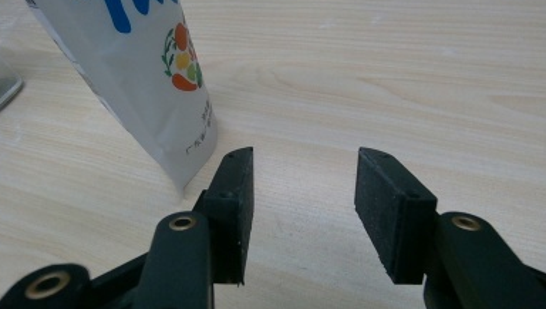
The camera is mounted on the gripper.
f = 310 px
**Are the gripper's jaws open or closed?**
The gripper's jaws are open.

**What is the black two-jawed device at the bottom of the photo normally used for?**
It is normally used for gripping and picking up objects.

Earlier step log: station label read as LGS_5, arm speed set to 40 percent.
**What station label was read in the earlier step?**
The station label was read as LGS_5.

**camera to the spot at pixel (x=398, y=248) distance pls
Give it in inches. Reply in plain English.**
Around 2.9 inches.

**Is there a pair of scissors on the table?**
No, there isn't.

